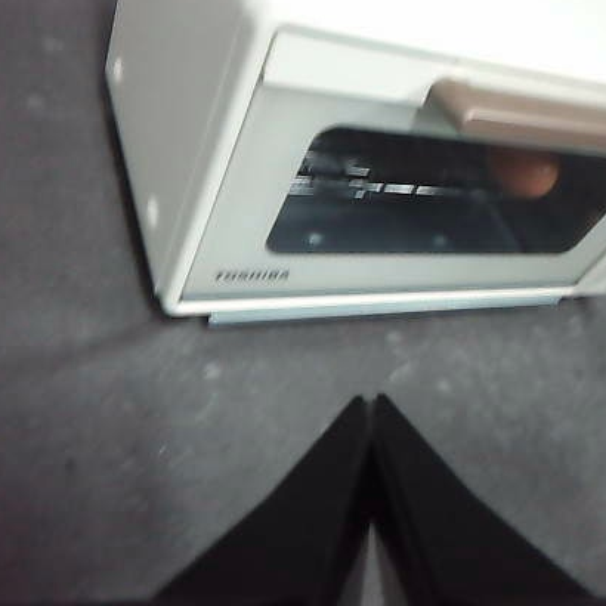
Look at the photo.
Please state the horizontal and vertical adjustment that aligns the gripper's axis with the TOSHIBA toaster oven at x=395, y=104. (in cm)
Go 1 centimeter right and 3 centimeters up.
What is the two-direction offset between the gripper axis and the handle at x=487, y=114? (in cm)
Go 5 centimeters right and 3 centimeters up.
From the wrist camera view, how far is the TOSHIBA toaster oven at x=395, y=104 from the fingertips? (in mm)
It measures 185 millimeters.
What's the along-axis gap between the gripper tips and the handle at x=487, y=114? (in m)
That'd be 0.17 meters.
